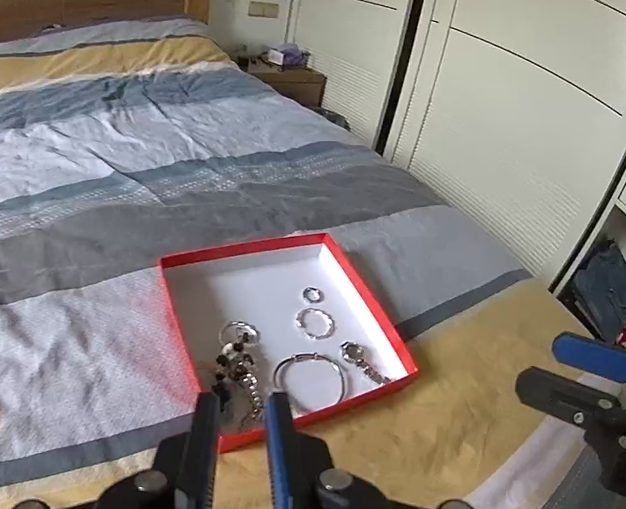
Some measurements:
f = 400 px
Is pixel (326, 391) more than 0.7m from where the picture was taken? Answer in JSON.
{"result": false}
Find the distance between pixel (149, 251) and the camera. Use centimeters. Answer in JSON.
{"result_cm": 45.1}
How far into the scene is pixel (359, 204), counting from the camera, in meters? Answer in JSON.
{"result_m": 0.647}
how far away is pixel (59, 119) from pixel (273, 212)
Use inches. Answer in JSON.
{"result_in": 23.2}
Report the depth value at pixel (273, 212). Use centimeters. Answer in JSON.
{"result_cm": 56.5}
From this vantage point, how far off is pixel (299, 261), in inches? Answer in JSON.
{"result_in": 19.2}
